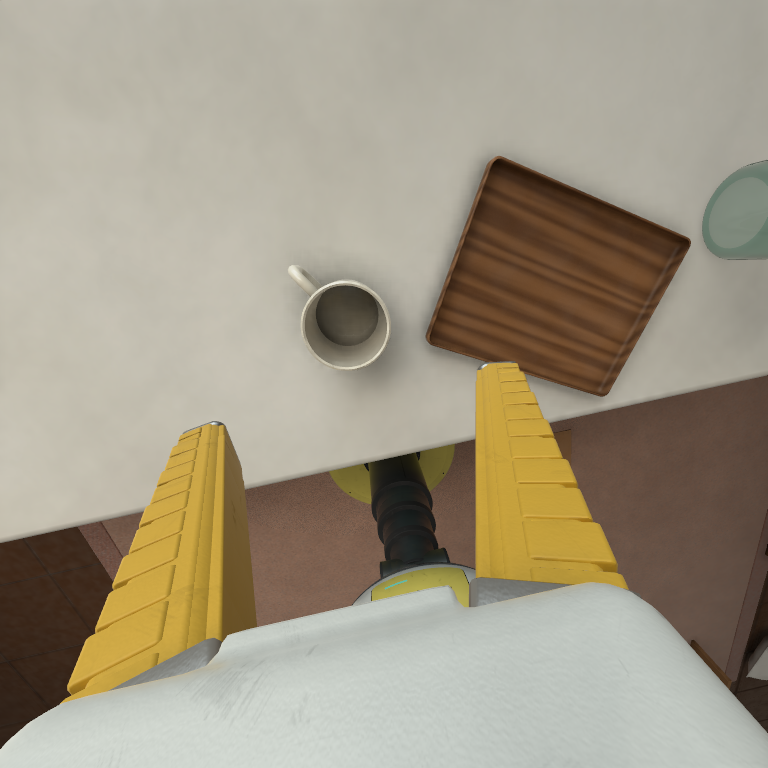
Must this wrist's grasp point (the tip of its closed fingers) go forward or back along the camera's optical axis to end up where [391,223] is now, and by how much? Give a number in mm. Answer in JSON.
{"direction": "forward", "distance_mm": 226}

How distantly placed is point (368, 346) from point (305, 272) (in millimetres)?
108

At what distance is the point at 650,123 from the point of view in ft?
1.257

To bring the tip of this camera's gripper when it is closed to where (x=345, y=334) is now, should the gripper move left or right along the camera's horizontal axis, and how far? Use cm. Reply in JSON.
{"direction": "left", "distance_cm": 3.6}

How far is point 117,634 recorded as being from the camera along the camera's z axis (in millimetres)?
62

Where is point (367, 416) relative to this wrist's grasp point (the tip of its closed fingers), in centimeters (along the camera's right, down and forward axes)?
(-1.0, 3.0, 30.7)

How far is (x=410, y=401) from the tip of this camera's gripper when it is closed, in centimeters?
30.9

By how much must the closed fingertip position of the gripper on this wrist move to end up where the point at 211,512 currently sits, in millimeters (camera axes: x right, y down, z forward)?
(-35, 20, -73)

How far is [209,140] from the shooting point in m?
0.351

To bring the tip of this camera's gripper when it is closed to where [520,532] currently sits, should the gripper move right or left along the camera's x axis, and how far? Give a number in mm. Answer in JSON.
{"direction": "right", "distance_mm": 40}

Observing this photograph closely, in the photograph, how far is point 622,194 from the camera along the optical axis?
406 millimetres

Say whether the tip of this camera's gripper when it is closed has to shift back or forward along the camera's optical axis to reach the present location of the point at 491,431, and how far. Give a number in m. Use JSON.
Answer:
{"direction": "back", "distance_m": 0.064}

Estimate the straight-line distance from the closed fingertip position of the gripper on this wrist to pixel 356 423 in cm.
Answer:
31.2

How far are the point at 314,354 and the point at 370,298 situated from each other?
0.390 ft

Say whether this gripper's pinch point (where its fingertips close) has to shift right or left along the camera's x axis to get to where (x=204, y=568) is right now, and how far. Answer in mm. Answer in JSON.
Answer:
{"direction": "left", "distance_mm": 27}

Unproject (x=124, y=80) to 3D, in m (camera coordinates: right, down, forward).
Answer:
(-0.255, -0.299, 0.329)

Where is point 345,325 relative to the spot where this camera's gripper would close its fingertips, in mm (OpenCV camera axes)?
(-35, -90, 255)

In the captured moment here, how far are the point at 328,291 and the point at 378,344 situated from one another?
4.00 inches

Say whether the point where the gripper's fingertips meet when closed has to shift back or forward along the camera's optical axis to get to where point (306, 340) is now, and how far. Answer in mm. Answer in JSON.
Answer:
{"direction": "forward", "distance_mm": 168}

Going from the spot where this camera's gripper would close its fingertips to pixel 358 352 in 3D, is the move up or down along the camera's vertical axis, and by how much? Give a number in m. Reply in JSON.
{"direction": "up", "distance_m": 0.054}
